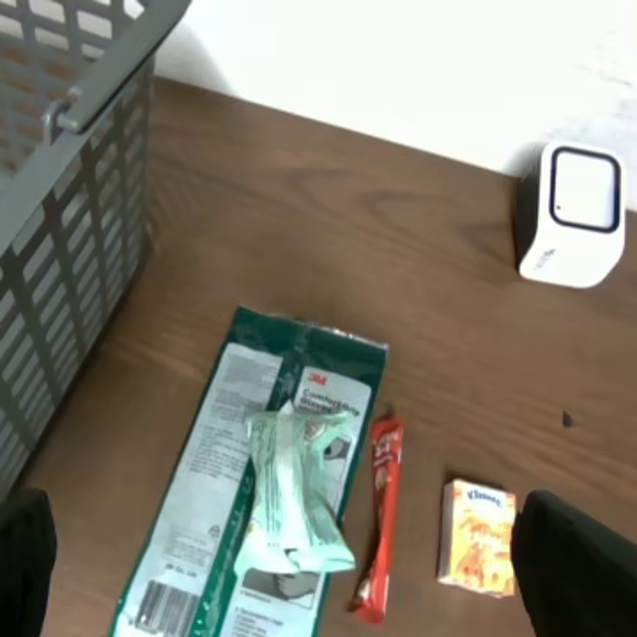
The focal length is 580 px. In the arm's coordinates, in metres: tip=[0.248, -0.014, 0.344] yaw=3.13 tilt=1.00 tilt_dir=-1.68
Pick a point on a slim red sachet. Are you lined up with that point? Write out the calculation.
Slim red sachet: pixel (368, 604)
Going straight down, the gripper lands at: (197, 627)
Error right in the picture ≈ 0.117 m
Error up in the picture ≈ 0.015 m
Picture right, in the arm's axes = (cos(yaw), sin(yaw)) = (cos(3.13), sin(3.13)) = (-1.000, 0.012)
Picture up, in the arm's axes = (-sin(yaw), cos(yaw)) = (-0.012, -1.000)
Move = error right × picture right + error up × picture up = 0.117 × (-1.000, 0.012) + 0.015 × (-0.012, -1.000) = (-0.117, -0.014) m
Goal = tip + move = (0.248, -0.014) + (-0.117, -0.014) = (0.131, -0.028) m
Length of the move = √((-0.117)² + (-0.014)²) = 0.118 m
Lined up (within 0.02 m)? 0.118 ≥ 0.02, so no
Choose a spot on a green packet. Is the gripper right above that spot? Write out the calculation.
Green packet: pixel (294, 361)
Going straight down, the gripper lands at: (197, 627)
Error right in the picture ≈ 0.067 m
Error up in the picture ≈ 0.204 m
Picture right, in the arm's axes = (cos(yaw), sin(yaw)) = (cos(3.13), sin(3.13)) = (-1.000, 0.012)
Picture up, in the arm's axes = (-sin(yaw), cos(yaw)) = (-0.012, -1.000)
Move = error right × picture right + error up × picture up = 0.067 × (-1.000, 0.012) + 0.204 × (-0.012, -1.000) = (-0.069, -0.203) m
Goal = tip + move = (0.248, -0.014) + (-0.069, -0.203) = (0.179, -0.217) m
Length of the move = √((-0.069)² + (-0.203)²) = 0.214 m
Lined up (within 0.02 m)? 0.214 ≥ 0.02, so no
